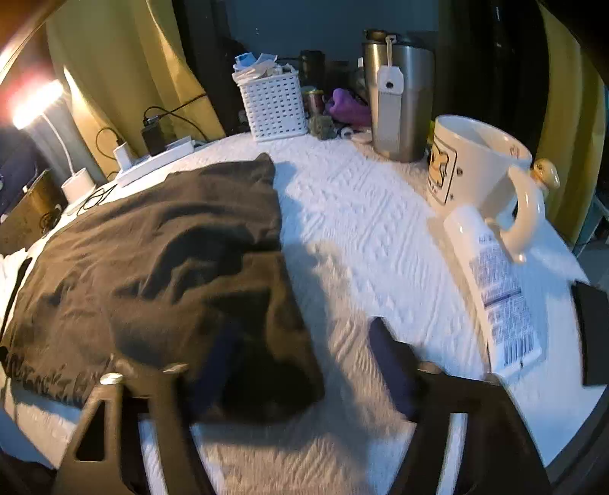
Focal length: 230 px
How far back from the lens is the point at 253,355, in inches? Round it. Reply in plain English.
The camera is separated from the point at 253,355 by 5 inches.
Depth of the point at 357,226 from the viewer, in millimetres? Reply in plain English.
The distance between the lens and the point at 357,226 is 190 millimetres.
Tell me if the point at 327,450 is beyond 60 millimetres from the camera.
Yep
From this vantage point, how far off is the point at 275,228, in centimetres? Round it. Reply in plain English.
The camera sees the point at 275,228 at a depth of 19 centimetres.
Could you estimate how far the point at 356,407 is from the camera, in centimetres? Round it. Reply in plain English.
Measured from the camera, the point at 356,407 is 10 centimetres away.
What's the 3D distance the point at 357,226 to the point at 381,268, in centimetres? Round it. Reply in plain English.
In the real scene, the point at 357,226 and the point at 381,268 are separated by 5 centimetres, point to point.
